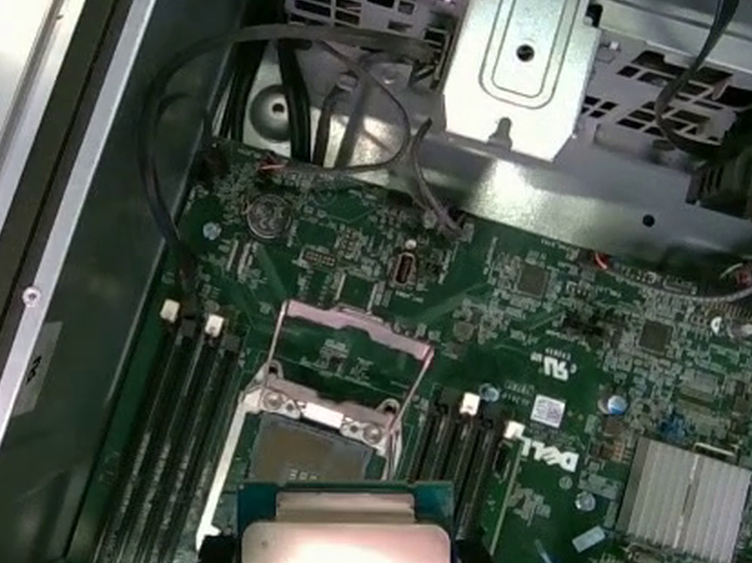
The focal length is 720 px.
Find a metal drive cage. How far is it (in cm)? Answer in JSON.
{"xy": [518, 62], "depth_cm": 23.5}
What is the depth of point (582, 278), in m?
0.328
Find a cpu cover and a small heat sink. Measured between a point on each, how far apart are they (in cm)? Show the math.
Cpu cover: pixel (347, 335), depth ≈ 32.8 cm
Small heat sink: pixel (682, 498), depth ≈ 31.2 cm
Offset in the image plane ≈ 16.1 cm
Depth offset = 32.8 - 31.2 = 1.6 cm
Total distance = sqrt(offset in the image plane^2 + depth offset^2) = sqrt(16.1^2 + 1.6^2) = 16.2 cm
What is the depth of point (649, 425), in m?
0.321
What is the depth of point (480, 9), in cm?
23.7
